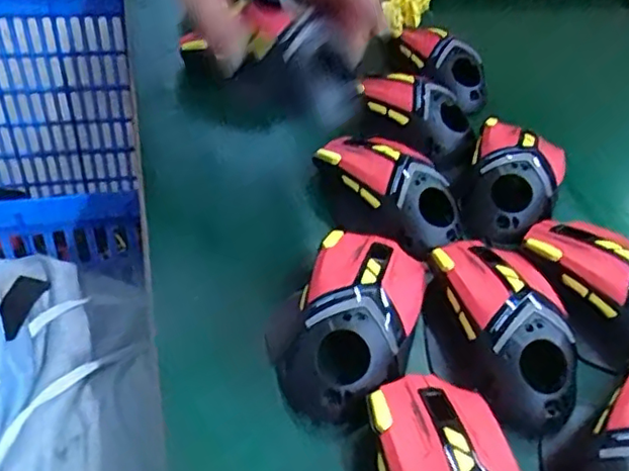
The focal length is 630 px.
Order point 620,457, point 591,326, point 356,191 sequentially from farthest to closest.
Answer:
point 356,191 > point 591,326 > point 620,457

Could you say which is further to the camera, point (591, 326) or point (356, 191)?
point (356, 191)

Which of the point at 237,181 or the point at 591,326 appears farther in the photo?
the point at 237,181

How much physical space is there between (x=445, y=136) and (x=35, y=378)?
1.093 feet

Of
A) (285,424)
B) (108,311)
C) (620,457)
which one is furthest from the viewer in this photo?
(108,311)

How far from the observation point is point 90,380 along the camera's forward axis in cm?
42.6

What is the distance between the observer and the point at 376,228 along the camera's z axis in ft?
1.31

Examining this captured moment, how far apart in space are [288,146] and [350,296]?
0.16 meters

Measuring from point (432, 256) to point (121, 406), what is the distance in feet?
0.71

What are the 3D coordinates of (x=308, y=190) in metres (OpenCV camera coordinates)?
(-0.004, -0.031, 0.429)

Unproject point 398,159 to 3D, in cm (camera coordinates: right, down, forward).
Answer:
(5.6, -5.0, 41.3)

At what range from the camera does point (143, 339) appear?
0.46 meters

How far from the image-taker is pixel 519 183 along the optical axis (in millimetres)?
417

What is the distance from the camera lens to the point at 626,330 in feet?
1.12

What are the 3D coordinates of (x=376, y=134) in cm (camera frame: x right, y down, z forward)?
(4.7, -7.5, 47.0)

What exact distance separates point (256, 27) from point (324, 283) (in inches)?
5.68

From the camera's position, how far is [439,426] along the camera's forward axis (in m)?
0.28

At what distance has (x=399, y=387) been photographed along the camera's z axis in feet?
1.00

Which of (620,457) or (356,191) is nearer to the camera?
(620,457)

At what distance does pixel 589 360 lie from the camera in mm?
344

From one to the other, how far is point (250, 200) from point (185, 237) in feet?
0.17

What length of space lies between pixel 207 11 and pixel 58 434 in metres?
0.27

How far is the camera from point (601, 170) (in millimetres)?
859
